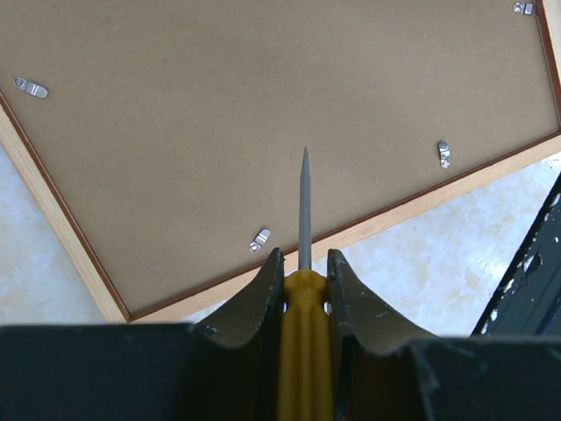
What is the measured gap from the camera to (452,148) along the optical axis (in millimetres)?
314

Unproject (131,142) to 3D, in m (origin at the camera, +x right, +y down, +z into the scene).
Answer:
(-0.112, -0.051, 0.294)

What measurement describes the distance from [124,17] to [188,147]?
0.328 feet

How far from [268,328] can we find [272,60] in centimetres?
25.1

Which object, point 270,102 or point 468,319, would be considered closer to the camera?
point 270,102

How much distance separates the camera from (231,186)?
30.6 cm

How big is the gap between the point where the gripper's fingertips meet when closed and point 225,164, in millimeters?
172

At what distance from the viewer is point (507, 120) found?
0.313 m

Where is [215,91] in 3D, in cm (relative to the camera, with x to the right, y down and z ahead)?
(-4.9, -9.0, 29.1)

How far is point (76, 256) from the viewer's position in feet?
0.998

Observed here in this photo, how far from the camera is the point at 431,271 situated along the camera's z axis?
0.345 metres

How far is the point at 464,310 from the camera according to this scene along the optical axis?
1.170 feet

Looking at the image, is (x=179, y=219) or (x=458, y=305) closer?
(x=179, y=219)

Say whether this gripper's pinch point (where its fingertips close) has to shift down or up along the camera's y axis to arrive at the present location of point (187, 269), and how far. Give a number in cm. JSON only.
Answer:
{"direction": "down", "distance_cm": 3.0}

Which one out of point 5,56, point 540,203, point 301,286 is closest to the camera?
point 301,286

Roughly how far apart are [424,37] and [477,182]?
0.427 ft

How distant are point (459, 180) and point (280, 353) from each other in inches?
10.79

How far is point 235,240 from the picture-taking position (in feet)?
1.037

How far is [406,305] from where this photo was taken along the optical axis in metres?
0.350

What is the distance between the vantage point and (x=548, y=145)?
0.315 metres

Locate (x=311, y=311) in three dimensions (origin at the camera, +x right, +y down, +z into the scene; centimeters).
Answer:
(0.9, 2.8, 10.3)

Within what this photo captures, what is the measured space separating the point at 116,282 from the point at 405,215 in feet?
0.807

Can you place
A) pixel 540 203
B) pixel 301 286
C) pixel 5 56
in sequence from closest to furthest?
1. pixel 301 286
2. pixel 5 56
3. pixel 540 203

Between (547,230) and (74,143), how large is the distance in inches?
16.51

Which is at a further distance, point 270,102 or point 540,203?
point 540,203

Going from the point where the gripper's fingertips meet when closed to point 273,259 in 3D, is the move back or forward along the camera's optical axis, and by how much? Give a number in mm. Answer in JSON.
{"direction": "back", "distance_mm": 19}

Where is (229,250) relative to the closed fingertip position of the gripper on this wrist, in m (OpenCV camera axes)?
(-0.053, 0.014, 0.169)
